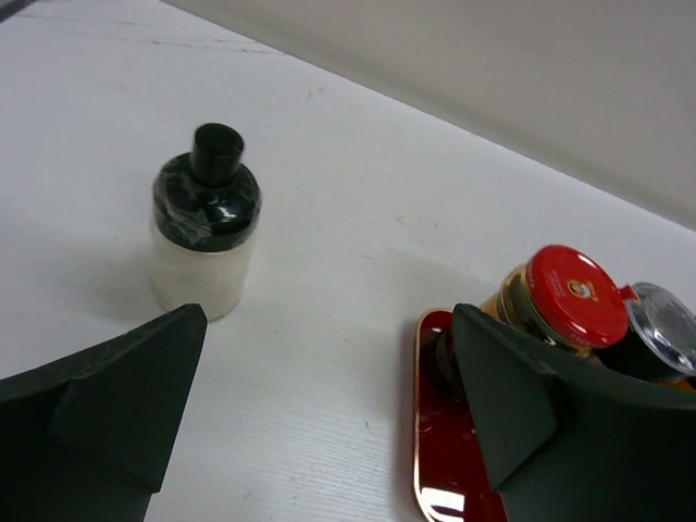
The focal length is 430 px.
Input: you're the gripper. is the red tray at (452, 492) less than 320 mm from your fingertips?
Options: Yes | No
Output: Yes
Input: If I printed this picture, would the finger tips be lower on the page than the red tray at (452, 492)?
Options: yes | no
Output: no
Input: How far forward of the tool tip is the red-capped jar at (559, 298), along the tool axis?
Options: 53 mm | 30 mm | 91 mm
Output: 53 mm
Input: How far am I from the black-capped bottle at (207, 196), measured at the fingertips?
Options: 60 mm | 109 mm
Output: 109 mm
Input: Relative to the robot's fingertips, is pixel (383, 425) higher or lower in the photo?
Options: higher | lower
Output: lower
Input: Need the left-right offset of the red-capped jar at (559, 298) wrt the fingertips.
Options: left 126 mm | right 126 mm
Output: right 126 mm
